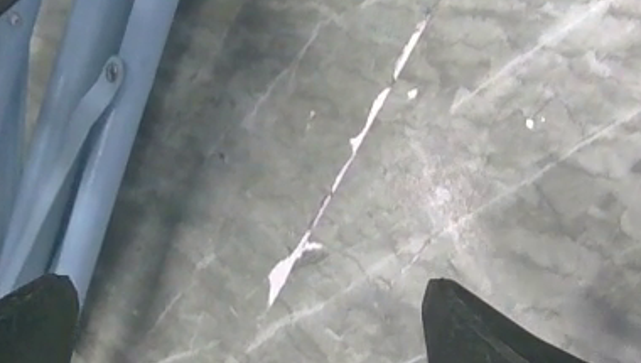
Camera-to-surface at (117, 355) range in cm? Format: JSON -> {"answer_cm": 30.7}
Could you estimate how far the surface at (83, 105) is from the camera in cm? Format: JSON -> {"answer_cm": 24.5}
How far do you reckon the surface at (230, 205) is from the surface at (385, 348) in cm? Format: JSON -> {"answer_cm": 7.7}
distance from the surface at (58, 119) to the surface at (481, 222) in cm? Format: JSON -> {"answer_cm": 14.7}
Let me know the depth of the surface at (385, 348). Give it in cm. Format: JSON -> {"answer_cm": 23.3}
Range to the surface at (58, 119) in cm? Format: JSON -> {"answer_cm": 25.1}
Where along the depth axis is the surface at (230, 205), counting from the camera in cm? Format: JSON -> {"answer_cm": 26.6}
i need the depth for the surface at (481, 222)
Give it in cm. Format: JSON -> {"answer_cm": 21.3}
